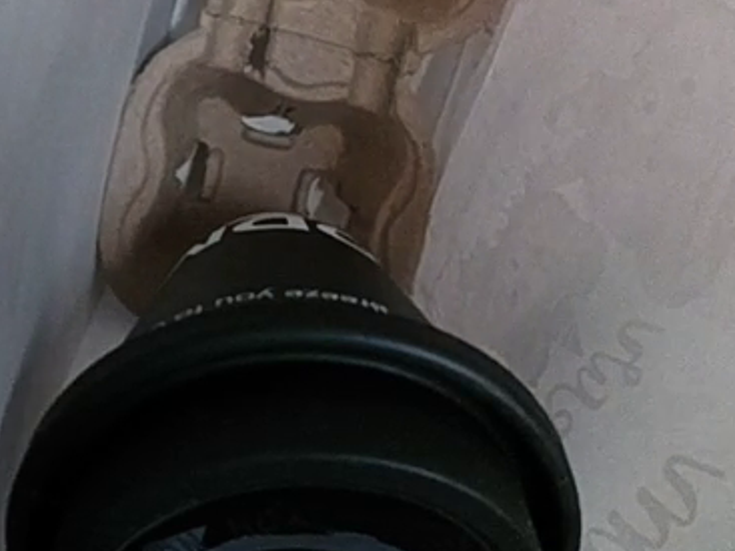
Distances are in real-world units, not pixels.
Point (183, 301) and point (229, 325) sit about 2.5 cm from each other.
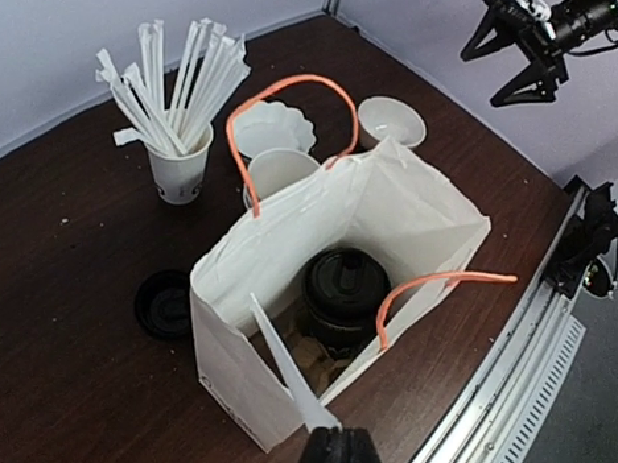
Point (21, 17) and point (219, 170) sit about 37.6 cm from each other.
